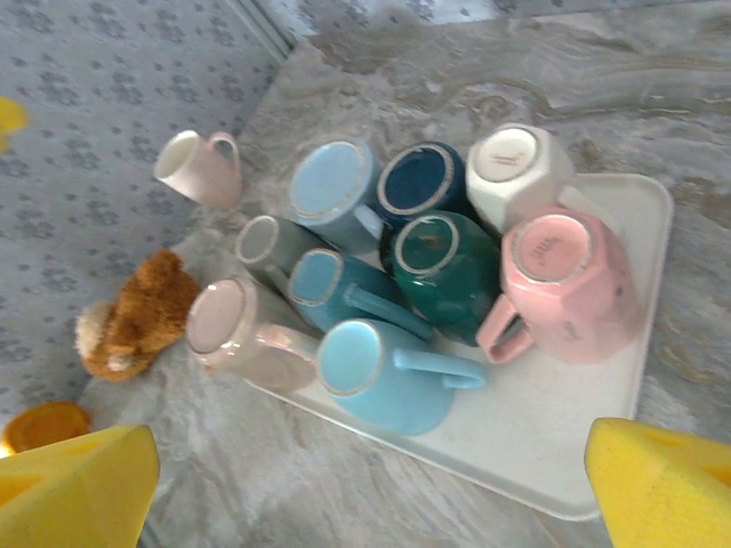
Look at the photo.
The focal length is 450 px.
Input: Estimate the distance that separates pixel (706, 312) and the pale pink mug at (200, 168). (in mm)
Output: The distance is about 564 mm.
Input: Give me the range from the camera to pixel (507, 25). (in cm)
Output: Close to 52 cm.
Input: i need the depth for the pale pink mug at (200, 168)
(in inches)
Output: It's about 23 in away.
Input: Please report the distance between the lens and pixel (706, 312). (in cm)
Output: It's roughly 31 cm from the lens.
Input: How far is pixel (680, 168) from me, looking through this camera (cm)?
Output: 36 cm, roughly.
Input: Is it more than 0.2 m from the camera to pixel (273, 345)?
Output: yes
